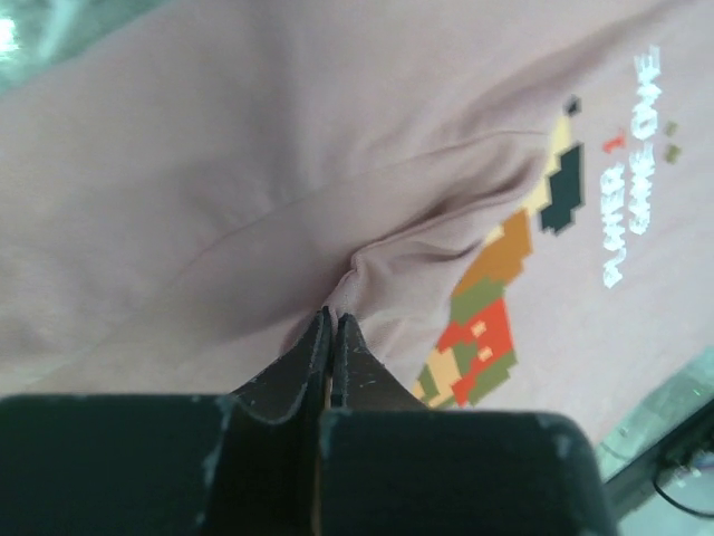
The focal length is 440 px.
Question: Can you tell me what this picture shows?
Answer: A dark two-fingered gripper is at a fold in a pale pinkish-gray piece of fabric printed with a colorful blocky character and white lettering.

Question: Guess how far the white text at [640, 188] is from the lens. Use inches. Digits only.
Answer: 9

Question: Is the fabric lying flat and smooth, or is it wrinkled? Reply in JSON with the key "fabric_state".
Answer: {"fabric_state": "wrinkled"}

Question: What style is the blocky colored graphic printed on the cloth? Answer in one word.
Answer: Pixelated

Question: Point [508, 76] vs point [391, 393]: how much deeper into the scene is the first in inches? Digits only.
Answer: 3

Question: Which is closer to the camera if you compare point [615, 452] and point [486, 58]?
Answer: point [486, 58]

